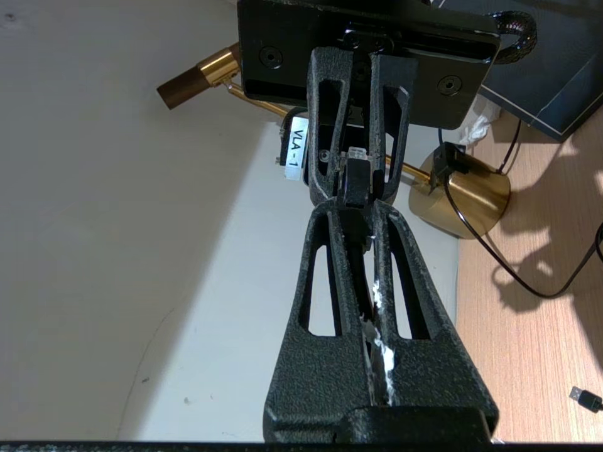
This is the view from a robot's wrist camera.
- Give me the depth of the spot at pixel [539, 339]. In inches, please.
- Looks like 17.7 inches.
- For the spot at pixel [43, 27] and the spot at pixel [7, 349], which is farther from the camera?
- The spot at pixel [43, 27] is farther.
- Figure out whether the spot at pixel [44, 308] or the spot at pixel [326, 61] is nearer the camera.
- Closer: the spot at pixel [326, 61]
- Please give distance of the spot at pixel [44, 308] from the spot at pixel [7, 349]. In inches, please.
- About 1.9 inches.
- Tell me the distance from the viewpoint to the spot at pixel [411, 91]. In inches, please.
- Maybe 6.2 inches.
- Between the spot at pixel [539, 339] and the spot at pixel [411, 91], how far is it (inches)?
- That's roughly 16.4 inches.
